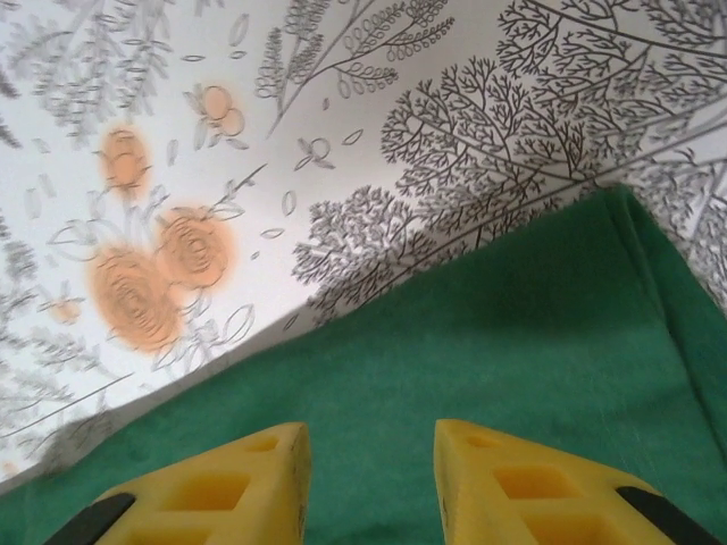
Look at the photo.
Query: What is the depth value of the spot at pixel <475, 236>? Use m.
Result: Roughly 0.12 m
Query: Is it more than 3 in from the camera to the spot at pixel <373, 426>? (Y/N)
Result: Y
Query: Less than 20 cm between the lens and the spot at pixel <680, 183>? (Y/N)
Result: Y
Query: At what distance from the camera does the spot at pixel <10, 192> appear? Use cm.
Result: Roughly 18 cm
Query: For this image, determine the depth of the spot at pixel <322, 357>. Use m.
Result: Roughly 0.15 m
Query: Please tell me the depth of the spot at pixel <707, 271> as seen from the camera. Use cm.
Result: Roughly 11 cm
